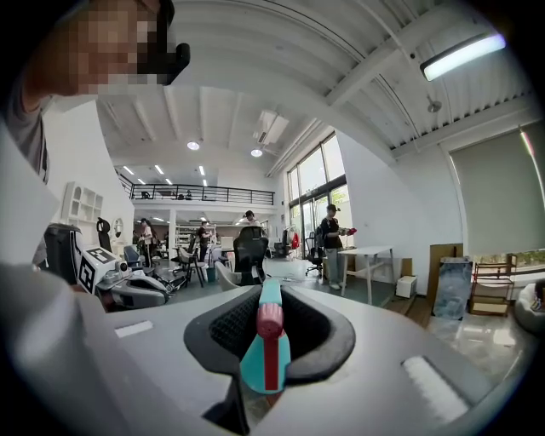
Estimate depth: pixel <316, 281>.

2.66 m from the camera.

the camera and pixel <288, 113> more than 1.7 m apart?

Yes

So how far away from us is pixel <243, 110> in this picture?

Maybe 4.19 m.

